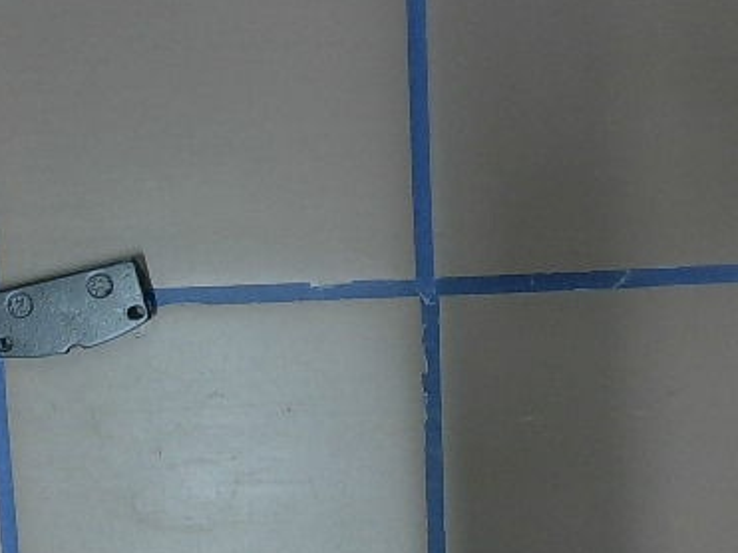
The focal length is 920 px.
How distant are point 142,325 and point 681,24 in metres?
0.322

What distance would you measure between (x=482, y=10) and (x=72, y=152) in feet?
0.743

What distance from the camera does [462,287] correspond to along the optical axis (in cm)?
49.3

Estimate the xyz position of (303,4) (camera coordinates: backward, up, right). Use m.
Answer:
(-0.485, 0.140, -0.034)

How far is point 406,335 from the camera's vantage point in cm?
49.5

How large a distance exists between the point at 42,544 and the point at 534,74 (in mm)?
370

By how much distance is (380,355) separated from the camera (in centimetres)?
49.6

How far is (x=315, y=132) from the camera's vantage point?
0.488 metres

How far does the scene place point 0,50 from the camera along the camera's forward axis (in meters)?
0.487

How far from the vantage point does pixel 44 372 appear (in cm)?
49.8

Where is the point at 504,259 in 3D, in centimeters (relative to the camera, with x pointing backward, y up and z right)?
(-49.2, 0.9, 7.2)

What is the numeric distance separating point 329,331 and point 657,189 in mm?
188

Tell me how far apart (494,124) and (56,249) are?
0.242 meters

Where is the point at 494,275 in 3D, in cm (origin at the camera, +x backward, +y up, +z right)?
(-49.2, 0.0, 6.7)

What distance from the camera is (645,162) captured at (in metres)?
0.488

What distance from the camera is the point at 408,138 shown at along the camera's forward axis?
0.488 metres

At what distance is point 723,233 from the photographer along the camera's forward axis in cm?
49.1

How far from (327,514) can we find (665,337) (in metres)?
0.207
